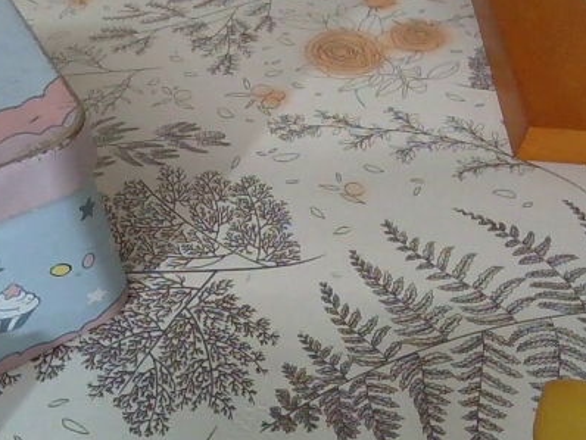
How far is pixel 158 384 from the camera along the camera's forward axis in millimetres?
177

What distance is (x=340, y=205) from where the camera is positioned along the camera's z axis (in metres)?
0.226

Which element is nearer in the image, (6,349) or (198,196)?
(6,349)

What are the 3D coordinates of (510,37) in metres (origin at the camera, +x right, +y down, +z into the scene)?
(0.102, -0.086, 0.276)

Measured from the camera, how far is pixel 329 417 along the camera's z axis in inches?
6.84

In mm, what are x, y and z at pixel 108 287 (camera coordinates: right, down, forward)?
(-58, 21, 178)

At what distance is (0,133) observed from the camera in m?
0.131

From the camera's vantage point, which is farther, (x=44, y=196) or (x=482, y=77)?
(x=482, y=77)

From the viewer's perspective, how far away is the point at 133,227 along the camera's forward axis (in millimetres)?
214

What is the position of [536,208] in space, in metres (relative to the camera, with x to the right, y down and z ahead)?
(0.093, -0.005, 0.230)

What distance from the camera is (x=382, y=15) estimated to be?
0.314 metres

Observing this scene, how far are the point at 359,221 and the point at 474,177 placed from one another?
54 millimetres

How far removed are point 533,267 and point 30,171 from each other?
6.70 inches

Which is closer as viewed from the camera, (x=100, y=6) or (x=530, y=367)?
(x=530, y=367)

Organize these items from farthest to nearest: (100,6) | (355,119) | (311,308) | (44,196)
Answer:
(100,6) → (355,119) → (311,308) → (44,196)

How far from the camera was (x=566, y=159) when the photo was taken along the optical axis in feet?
0.803

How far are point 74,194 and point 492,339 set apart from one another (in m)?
0.137

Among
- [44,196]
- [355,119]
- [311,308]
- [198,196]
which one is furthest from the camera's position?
[355,119]

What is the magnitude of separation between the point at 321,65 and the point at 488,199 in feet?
0.346

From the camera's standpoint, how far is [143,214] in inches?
8.62

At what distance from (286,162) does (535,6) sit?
0.159m

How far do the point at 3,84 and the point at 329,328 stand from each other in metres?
0.123

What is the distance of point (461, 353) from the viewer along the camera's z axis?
18.9cm
